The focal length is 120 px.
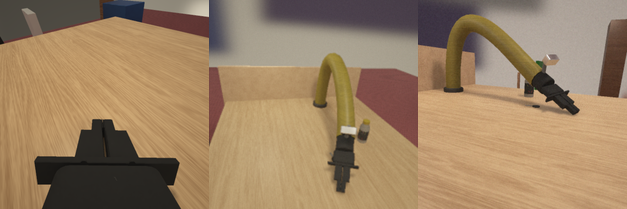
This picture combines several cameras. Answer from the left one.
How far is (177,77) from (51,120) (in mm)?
244

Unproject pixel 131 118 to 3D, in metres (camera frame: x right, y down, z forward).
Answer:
(0.040, 0.020, 0.185)

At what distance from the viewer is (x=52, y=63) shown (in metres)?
0.323

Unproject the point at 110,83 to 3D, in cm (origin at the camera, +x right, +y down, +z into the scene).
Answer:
(1.2, -4.2, 24.7)

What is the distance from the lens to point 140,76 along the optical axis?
25.7 cm

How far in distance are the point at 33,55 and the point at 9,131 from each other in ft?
0.907

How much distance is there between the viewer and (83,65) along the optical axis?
0.307 meters

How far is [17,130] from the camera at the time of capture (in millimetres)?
179

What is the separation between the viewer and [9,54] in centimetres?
38.7

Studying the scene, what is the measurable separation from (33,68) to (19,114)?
0.522ft

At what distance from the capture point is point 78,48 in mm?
384

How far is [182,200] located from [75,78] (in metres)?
0.247

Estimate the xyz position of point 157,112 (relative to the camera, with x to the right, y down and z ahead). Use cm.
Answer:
(8.0, 1.2, 19.0)

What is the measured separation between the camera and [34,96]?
23.1cm

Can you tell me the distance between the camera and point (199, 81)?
0.235 meters

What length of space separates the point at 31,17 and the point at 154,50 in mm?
2142

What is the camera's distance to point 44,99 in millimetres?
225
